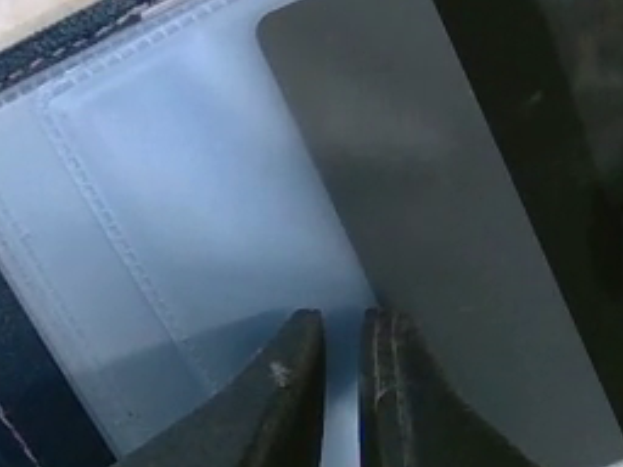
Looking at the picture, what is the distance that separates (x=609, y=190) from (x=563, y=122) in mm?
13

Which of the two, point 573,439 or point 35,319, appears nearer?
point 35,319

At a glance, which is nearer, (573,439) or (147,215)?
(147,215)

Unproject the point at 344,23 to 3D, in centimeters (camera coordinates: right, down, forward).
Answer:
(0.5, -2.8, 14.0)

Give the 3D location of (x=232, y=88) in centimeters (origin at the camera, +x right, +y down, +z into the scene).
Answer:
(-1.0, -1.9, 13.9)

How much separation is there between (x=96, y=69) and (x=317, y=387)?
1.95 inches

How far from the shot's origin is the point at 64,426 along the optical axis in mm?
146

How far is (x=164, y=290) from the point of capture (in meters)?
0.14

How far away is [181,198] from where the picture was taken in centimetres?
14.1

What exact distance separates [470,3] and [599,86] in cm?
2.3

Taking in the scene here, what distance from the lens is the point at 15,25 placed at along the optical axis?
5.50 inches

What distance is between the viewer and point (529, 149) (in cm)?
14.8

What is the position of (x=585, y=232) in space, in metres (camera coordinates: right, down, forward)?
(0.040, 0.000, 0.152)

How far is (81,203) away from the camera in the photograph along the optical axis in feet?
0.46

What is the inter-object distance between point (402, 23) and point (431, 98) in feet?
0.04

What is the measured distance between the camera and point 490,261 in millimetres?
151

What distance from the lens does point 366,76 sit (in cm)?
14.2

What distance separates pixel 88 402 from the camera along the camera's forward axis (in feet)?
0.48
